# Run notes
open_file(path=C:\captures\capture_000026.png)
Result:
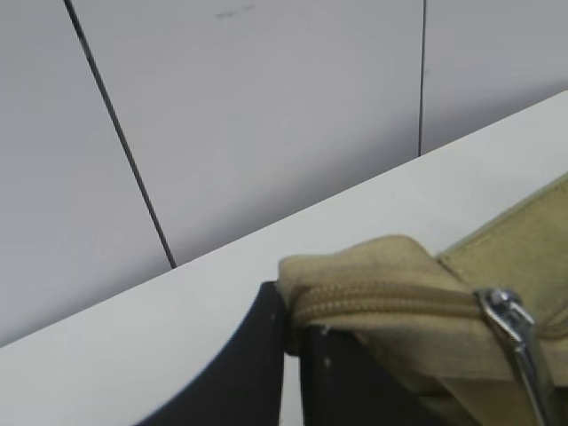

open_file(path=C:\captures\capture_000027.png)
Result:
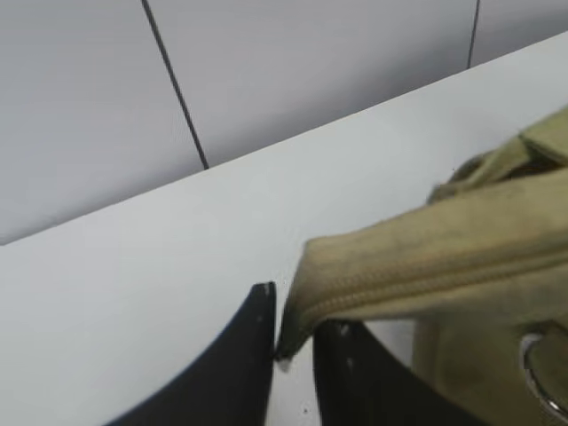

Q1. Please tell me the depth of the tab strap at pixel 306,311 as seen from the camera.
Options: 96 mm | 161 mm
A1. 96 mm

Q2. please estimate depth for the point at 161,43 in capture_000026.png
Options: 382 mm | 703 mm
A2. 382 mm

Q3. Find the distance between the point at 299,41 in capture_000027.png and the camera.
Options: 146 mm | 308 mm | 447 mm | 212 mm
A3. 447 mm

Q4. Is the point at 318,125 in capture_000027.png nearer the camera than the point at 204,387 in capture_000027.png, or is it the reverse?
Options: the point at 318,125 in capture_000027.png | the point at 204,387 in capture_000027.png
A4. the point at 204,387 in capture_000027.png

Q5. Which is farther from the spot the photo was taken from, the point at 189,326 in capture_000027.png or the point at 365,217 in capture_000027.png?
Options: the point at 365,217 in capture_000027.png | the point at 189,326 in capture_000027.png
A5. the point at 365,217 in capture_000027.png

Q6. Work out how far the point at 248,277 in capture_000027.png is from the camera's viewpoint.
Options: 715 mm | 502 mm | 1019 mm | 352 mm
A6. 352 mm

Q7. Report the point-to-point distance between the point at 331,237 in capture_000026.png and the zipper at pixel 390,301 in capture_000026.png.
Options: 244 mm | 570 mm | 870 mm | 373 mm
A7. 373 mm

